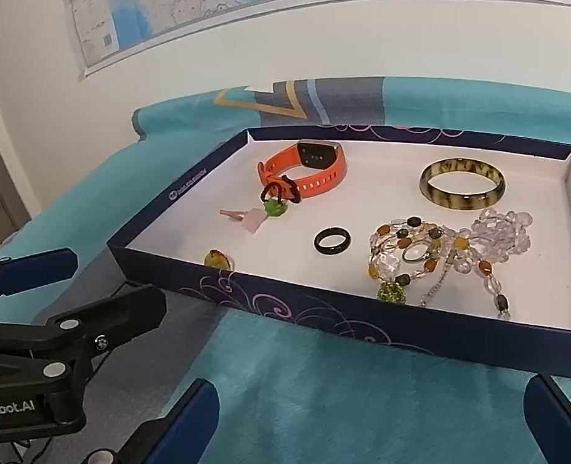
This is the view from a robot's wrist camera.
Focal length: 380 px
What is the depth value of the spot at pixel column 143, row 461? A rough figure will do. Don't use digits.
Seven centimetres.
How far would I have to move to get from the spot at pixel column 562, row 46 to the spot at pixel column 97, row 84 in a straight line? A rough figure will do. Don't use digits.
Seventy-eight centimetres.
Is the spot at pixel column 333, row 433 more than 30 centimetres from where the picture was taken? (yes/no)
No.
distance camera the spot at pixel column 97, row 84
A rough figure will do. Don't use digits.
Sixty-seven centimetres.
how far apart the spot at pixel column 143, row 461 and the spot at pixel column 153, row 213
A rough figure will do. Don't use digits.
Twenty-four centimetres.
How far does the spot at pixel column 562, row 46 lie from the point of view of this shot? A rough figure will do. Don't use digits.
Twenty-six centimetres.
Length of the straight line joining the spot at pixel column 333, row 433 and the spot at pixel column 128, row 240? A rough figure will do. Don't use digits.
Twenty centimetres.
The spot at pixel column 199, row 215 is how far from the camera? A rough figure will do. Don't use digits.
Thirty centimetres.
